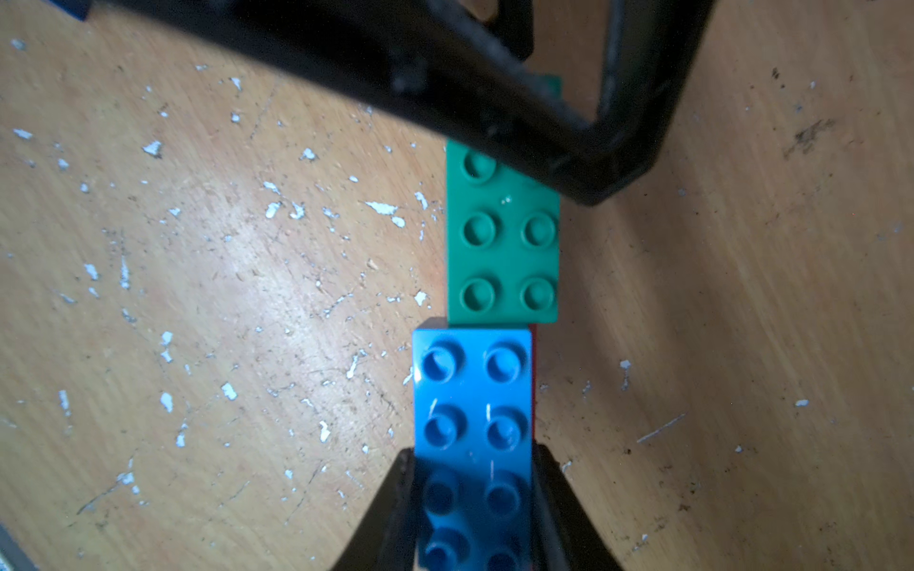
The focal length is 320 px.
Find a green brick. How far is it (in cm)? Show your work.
Location: (502, 209)
Edges: (447, 233), (558, 233)
Apparent size = 558 - 447 = 111 px
True size ≈ 2.8 cm
Depth = focal length * true size / apparent size = 320 * 2.8 / 111 = 8.1 cm
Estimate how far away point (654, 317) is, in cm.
17.3
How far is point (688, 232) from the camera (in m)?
0.171
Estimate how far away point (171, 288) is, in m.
0.154
